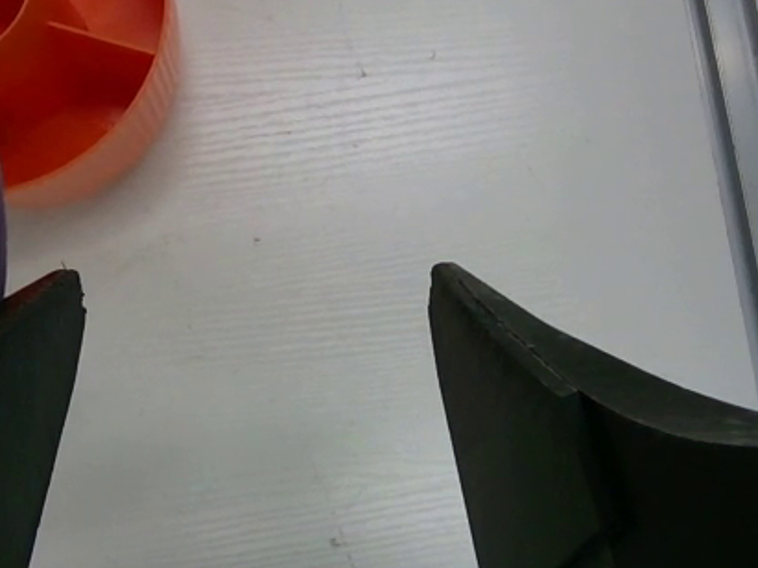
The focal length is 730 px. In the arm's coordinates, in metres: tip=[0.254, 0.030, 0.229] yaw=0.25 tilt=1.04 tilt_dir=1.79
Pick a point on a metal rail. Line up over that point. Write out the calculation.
Metal rail: at (738, 72)
Where the gripper would land: (254, 299)
Error right in the image ≈ 0.264 m
Error up in the image ≈ 0.117 m
Image right, in the arm's axes = (cos(yaw), sin(yaw)) = (cos(0.25), sin(0.25)) = (0.969, 0.247)
Image up, in the arm's axes = (-sin(yaw), cos(yaw)) = (-0.247, 0.969)
Move = error right * image right + error up * image up = 0.264 * (0.969, 0.247) + 0.117 * (-0.247, 0.969) = (0.227, 0.179) m
Target = tip + move = (0.254, 0.030) + (0.227, 0.179) = (0.481, 0.209) m
Distance to move = sqrt(0.227^2 + 0.179^2) = 0.289 m
Lined up to begin with (within 0.02 m)? 0.289 >= 0.02, so no
